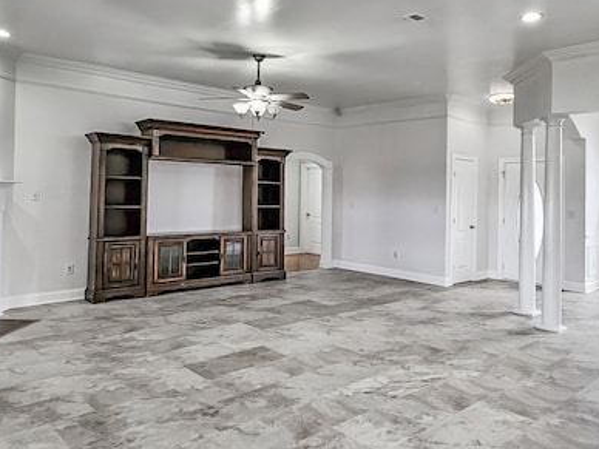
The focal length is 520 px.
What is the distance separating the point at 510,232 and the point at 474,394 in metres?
5.47

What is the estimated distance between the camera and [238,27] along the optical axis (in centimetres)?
484

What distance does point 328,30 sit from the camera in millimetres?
4793

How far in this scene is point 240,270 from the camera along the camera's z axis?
819 cm

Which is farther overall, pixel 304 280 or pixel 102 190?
pixel 304 280

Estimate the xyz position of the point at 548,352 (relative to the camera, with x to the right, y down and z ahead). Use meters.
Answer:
(2.31, 1.18, 4.81)

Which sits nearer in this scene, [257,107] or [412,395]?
[412,395]

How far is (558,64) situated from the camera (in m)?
5.17

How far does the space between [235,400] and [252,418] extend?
33cm

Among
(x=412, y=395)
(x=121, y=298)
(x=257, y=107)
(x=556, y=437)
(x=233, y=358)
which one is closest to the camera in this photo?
(x=556, y=437)

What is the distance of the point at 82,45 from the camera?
5.72 m

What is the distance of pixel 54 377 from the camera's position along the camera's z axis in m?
4.23

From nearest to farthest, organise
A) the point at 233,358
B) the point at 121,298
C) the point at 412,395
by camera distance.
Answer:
the point at 412,395
the point at 233,358
the point at 121,298

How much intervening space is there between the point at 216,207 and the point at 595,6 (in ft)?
19.3

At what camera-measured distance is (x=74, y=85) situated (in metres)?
6.71

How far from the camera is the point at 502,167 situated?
28.4ft

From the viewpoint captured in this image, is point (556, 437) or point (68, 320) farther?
point (68, 320)

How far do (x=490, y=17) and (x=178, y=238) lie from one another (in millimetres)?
4984

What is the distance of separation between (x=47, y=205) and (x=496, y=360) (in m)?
5.45

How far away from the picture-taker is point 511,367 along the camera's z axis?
440 centimetres

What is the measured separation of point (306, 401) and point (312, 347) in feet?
4.09

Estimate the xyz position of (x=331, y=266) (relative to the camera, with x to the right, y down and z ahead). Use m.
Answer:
(0.61, 0.76, 9.91)

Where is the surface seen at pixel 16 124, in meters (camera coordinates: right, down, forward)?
(-3.37, -1.22, 6.40)
